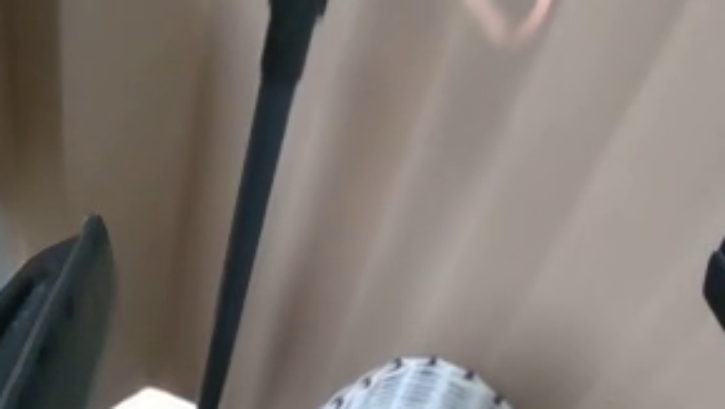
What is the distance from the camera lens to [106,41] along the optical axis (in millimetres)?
681

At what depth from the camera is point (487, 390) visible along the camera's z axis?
2.473 ft

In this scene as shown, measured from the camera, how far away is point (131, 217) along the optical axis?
0.834 metres

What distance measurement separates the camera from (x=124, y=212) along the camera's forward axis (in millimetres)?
830

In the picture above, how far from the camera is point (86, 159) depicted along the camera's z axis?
2.521 ft

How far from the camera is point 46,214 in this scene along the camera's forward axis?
0.829 meters

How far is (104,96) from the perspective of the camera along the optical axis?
71.7 cm

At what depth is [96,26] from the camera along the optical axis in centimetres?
67.1

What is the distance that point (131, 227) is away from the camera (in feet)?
2.772
